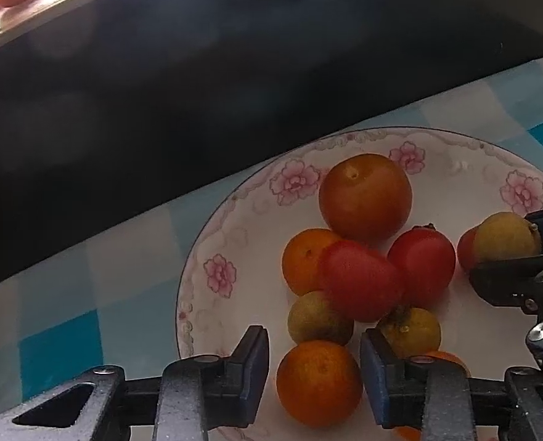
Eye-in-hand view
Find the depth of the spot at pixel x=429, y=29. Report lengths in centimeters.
~24.6 centimeters
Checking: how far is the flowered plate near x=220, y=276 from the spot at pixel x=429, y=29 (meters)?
~0.185 meters
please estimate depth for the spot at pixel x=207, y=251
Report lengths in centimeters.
~20.9 centimeters
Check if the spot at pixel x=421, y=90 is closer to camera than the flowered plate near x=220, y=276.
no
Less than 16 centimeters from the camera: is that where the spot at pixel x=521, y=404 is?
yes
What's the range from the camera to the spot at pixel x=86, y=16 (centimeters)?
~17.6 centimeters
